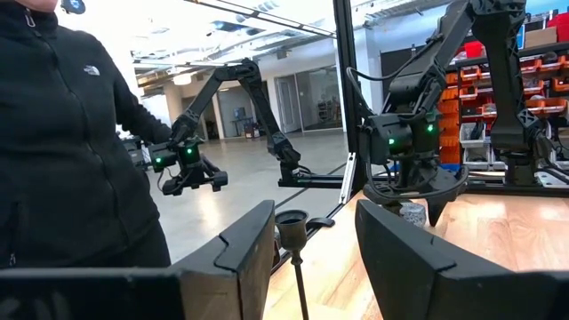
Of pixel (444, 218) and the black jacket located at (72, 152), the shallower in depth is the black jacket located at (72, 152).
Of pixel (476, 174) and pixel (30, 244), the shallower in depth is pixel (30, 244).
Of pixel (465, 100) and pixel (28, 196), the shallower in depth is pixel (28, 196).
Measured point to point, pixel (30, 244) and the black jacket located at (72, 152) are 14.2 cm apart.
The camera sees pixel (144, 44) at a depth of 466.6 cm.
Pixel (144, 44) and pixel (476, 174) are 520.1 cm apart.
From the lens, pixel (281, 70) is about 509.1 cm away.
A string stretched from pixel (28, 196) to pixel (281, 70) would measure 497.8 cm.
